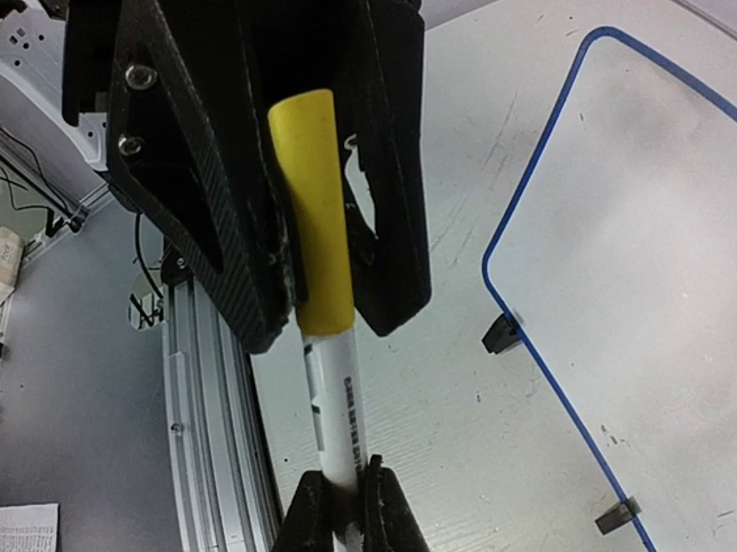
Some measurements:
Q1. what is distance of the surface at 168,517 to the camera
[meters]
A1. The depth is 0.350 m.

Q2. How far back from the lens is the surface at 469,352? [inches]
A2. Looks like 13.8 in.

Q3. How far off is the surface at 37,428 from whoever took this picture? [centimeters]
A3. Depth: 47.0 cm.

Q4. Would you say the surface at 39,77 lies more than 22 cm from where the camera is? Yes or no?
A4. Yes

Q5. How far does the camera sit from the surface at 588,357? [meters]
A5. Close to 0.256 m.

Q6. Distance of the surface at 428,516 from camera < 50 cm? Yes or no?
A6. Yes

